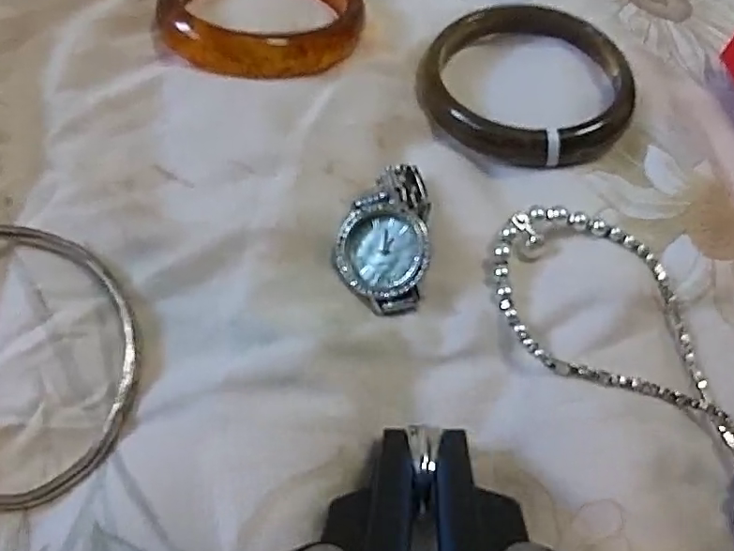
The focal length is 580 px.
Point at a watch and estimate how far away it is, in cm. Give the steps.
Location: (387, 249)
Endpoints: (337, 240), (429, 240)
Apparent span = 429 - 337 = 92 px
Real span ≈ 2.3 cm
Depth = focal length * real span / apparent span = 580 * 2.3 / 92 = 14.5 cm
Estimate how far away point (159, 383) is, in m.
0.118
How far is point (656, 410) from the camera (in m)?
0.135
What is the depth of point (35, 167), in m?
0.130
